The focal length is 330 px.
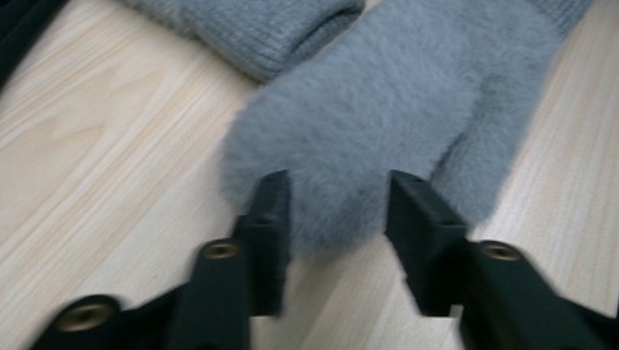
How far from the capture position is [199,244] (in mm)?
136

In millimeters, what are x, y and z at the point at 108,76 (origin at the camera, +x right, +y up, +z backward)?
(-104, 51, -169)

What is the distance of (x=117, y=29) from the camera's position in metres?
0.18

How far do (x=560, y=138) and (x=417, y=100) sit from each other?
92 mm

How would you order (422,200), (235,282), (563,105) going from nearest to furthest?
(235,282), (422,200), (563,105)

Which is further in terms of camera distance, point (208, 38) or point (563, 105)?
point (563, 105)

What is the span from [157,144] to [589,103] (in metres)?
0.23

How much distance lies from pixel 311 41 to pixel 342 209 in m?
0.09

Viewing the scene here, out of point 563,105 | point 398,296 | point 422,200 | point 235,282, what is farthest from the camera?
point 563,105

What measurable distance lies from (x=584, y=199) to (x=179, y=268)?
0.621 ft

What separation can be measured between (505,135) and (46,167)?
0.682 feet

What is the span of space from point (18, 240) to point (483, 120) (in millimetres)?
206

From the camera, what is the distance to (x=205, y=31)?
15.9 centimetres

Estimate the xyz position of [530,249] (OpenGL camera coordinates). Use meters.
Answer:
(0.098, -0.033, -0.145)

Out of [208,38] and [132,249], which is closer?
[132,249]

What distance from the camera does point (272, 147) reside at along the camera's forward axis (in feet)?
0.35

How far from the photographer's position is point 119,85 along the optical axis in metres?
0.17

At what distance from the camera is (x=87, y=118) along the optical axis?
0.516 ft

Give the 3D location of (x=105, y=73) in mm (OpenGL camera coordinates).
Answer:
(-106, 53, -169)

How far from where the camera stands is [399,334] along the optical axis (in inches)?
5.00

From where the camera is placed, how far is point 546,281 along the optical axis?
2.32 inches

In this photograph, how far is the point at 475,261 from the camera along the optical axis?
65 mm

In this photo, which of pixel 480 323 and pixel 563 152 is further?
pixel 563 152
